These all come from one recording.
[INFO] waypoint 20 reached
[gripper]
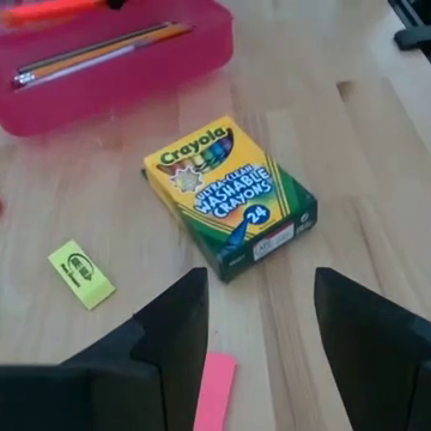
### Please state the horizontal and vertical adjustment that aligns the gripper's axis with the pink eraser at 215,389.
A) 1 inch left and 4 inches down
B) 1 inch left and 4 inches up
A) 1 inch left and 4 inches down

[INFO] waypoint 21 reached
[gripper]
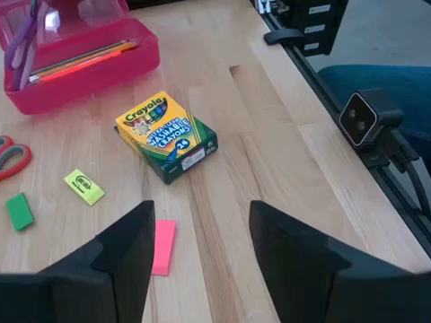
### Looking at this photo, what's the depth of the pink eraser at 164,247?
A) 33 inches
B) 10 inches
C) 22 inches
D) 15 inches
B) 10 inches

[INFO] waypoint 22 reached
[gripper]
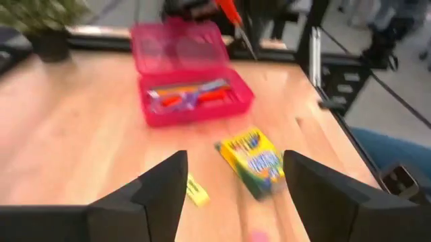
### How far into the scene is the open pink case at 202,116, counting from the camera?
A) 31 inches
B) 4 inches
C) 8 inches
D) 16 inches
D) 16 inches

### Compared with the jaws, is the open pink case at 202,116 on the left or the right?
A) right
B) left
B) left

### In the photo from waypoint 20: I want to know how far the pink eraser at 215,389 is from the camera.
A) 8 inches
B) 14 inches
A) 8 inches

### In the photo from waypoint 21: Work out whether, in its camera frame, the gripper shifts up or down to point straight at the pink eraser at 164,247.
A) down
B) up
A) down

